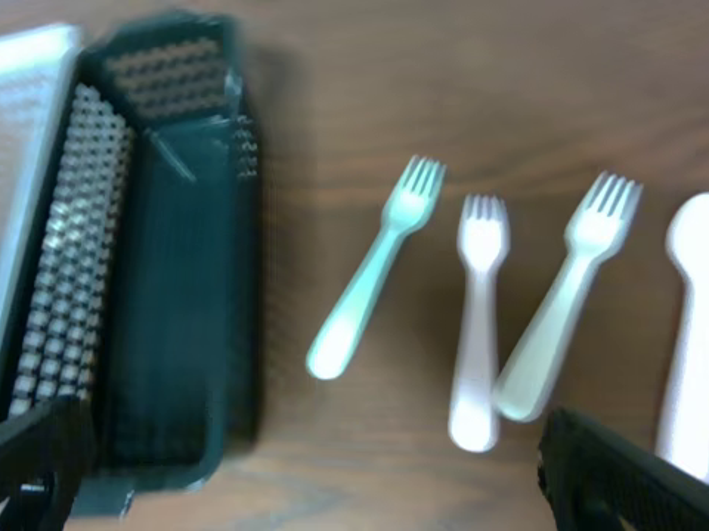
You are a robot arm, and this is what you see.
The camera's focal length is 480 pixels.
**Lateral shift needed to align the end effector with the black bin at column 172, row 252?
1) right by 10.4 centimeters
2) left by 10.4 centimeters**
2

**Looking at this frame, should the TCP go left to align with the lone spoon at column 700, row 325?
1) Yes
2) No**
2

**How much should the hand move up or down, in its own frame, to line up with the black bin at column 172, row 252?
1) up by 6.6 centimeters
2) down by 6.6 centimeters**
2

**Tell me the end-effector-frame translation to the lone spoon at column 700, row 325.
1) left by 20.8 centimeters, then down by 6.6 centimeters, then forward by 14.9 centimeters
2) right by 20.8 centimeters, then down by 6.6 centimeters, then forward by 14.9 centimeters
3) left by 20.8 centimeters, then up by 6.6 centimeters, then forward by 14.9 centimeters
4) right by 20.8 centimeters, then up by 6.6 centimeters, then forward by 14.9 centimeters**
2

